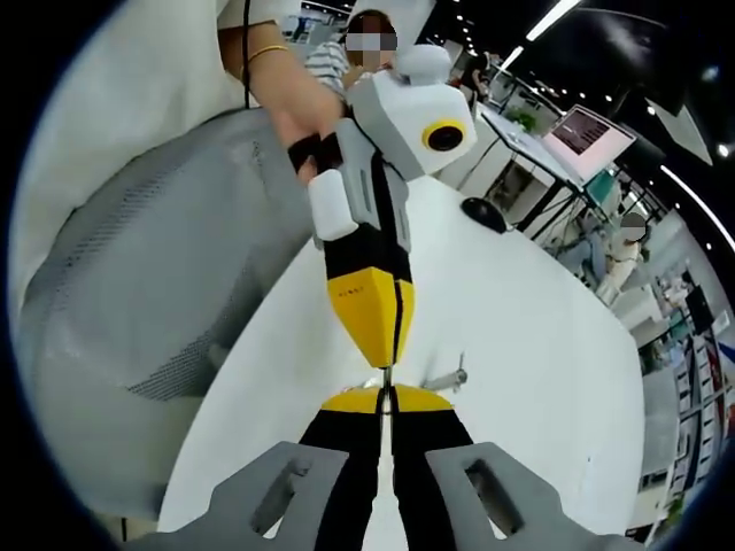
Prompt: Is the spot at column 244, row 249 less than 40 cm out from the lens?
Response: Yes.

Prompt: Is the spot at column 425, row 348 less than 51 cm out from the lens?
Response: Yes.

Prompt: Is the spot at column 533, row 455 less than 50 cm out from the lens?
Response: Yes.

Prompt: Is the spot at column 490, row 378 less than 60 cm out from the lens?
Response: Yes.

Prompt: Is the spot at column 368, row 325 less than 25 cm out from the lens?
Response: Yes.

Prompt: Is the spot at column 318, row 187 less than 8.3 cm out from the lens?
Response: No.

